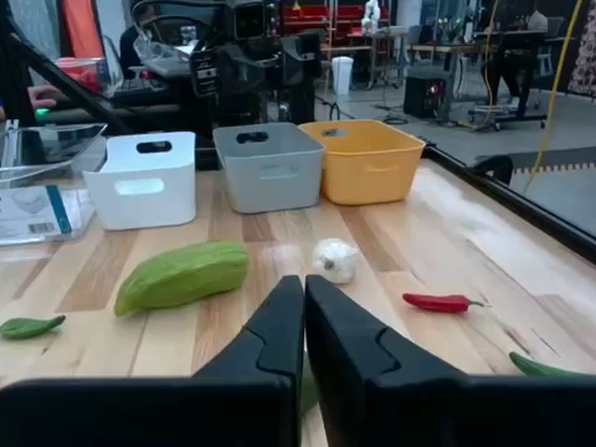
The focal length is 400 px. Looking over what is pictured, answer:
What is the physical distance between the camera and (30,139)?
0.627 m

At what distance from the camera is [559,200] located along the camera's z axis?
294.7 centimetres

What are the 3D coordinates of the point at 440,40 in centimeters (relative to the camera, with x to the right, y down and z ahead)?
(173.1, -225.2, 507.5)

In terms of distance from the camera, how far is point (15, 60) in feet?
1.950

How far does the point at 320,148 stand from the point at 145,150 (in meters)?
0.301

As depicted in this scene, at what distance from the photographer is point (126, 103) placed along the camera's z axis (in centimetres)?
96.9

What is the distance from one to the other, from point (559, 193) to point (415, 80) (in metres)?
2.660

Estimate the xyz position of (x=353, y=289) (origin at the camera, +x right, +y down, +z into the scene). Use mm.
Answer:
(52, 64, 389)

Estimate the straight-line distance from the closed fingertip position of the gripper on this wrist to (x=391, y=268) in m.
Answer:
0.330

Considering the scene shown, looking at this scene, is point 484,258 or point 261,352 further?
point 484,258

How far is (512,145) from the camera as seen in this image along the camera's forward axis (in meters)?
4.122

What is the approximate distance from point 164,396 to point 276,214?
0.517 meters

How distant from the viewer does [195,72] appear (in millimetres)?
513

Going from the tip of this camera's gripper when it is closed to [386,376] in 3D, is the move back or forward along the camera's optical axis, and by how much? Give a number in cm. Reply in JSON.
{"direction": "back", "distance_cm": 5.1}

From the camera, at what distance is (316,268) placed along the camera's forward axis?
1.293 ft

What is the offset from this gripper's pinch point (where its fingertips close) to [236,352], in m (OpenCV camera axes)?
(-0.011, 0.001, -0.046)

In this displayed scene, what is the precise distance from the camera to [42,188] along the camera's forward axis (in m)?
0.427

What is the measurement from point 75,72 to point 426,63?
5237 millimetres

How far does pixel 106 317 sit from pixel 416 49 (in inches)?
220.32

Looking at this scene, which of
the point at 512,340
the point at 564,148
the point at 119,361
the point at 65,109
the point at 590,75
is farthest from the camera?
the point at 590,75

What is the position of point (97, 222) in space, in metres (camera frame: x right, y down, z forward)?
(-0.273, -0.001, 0.522)

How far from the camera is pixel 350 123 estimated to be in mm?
716

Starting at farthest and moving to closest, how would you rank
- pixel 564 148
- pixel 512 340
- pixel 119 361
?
pixel 564 148
pixel 512 340
pixel 119 361

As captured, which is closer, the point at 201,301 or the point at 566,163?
the point at 201,301

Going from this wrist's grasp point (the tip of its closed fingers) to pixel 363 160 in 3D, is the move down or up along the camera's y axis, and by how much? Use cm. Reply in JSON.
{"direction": "up", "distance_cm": 10.1}

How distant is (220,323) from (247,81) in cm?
31.2

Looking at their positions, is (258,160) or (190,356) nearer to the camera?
(190,356)
